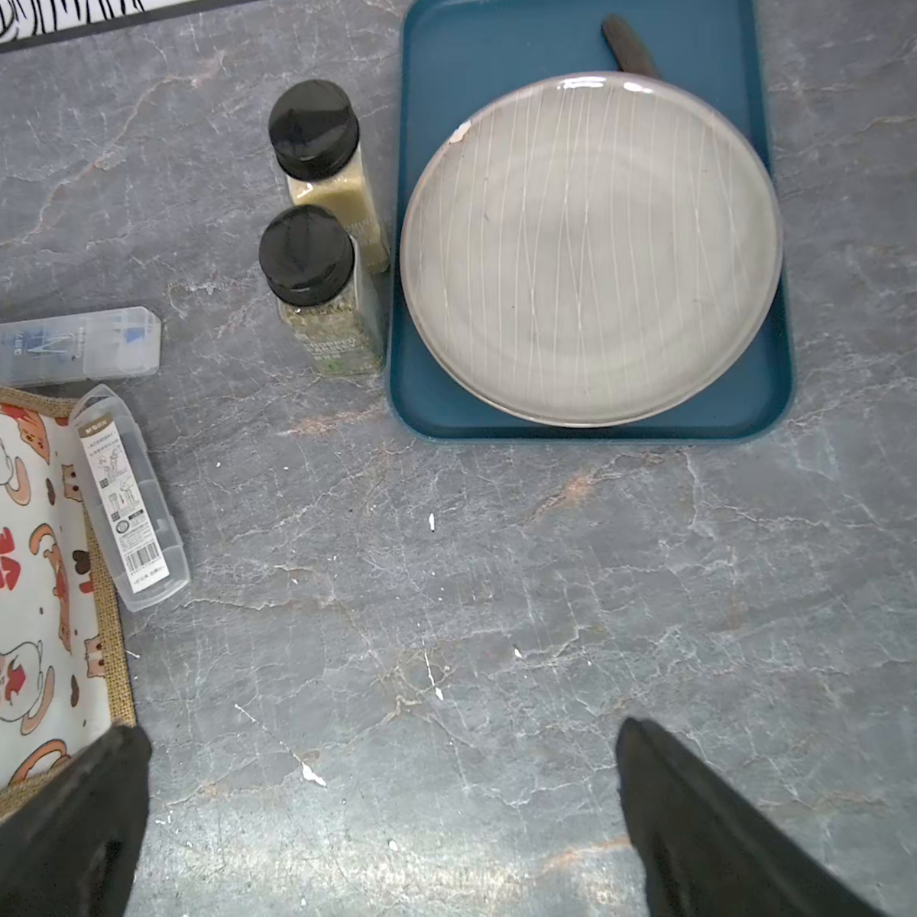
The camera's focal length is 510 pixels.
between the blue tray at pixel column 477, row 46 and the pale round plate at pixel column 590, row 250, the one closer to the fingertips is the pale round plate.
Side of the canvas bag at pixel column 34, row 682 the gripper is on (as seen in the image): right
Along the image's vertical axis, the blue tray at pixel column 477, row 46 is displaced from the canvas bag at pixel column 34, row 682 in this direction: up.
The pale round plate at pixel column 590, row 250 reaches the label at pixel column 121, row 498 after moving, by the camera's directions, 11 inches left, 6 inches down and 1 inch forward.
